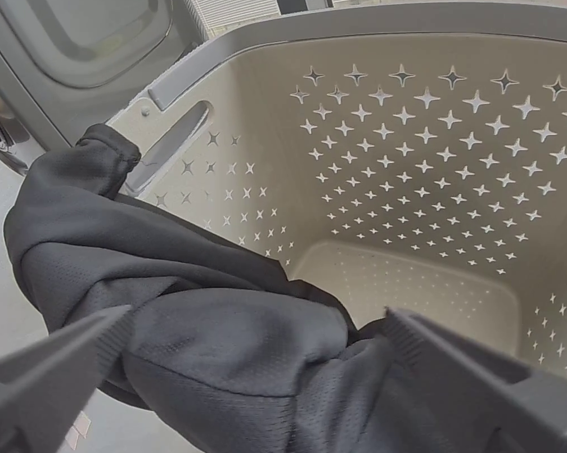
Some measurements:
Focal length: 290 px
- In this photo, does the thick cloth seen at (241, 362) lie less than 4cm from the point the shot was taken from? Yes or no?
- no
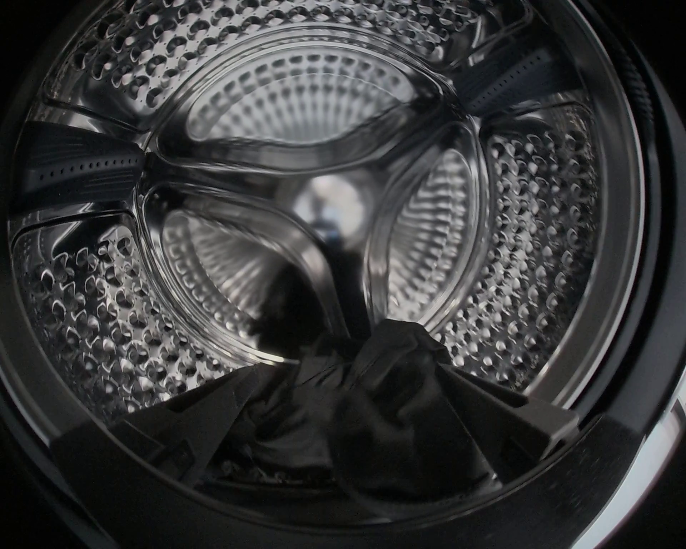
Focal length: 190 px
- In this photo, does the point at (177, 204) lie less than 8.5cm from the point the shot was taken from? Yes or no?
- no
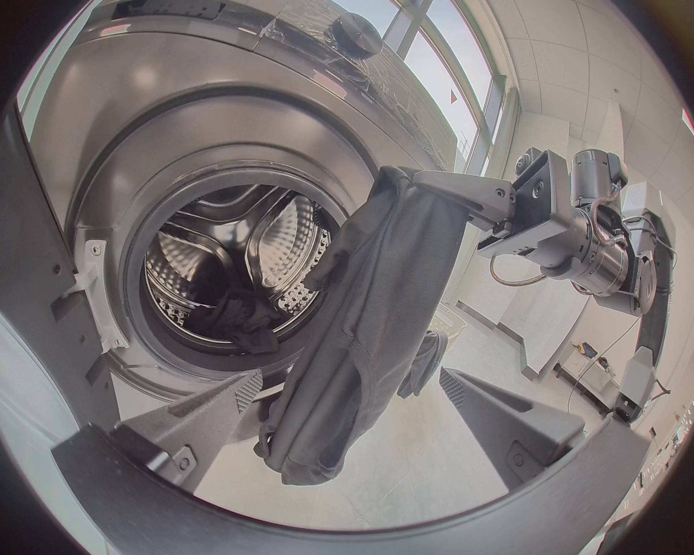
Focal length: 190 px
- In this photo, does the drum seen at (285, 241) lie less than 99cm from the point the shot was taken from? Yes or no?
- yes
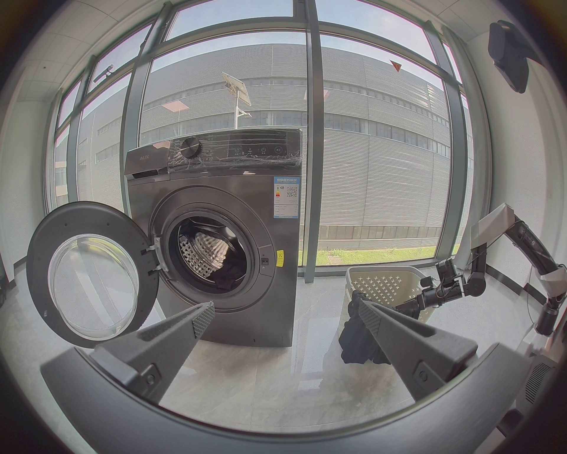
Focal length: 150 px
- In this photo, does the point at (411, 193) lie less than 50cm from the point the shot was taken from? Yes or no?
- no
